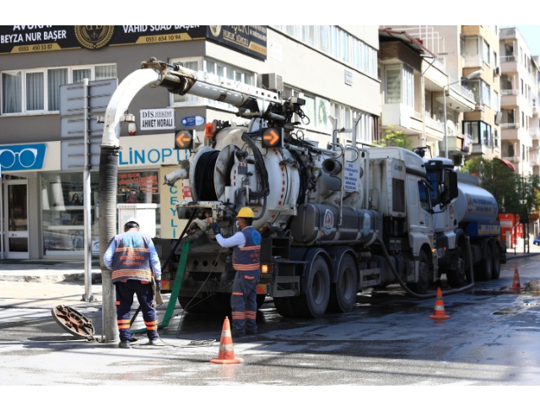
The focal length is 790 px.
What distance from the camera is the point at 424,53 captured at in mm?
42594

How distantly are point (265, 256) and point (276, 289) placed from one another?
1.71 ft

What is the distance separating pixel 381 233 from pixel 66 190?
42.5 feet

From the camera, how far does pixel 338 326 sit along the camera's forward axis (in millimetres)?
11781

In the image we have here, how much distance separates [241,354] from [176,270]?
3352 mm

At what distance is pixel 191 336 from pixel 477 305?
668 cm

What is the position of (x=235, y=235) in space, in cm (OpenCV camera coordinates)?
(-47, 41, 1095)

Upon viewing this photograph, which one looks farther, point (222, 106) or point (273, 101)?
point (222, 106)

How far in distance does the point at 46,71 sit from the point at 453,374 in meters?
19.6

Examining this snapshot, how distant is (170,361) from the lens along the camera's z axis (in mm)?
8633

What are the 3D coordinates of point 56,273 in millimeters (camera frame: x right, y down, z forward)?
(-5401, 1711, 20000)

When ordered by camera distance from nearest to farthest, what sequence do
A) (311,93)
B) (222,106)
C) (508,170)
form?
(222,106) < (311,93) < (508,170)

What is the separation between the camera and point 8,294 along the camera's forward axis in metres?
16.6

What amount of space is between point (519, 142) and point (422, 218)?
64.3 meters

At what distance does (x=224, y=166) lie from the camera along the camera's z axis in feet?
39.2

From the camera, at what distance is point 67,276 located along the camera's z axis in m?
19.6

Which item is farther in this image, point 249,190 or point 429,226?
point 429,226

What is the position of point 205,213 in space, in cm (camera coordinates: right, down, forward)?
(-97, 13, 1188)

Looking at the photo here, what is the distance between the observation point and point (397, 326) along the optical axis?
38.9 feet

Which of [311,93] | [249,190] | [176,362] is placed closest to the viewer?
[176,362]

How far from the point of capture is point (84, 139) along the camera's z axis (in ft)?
47.9

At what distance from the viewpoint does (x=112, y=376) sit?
764cm

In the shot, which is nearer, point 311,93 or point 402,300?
point 402,300
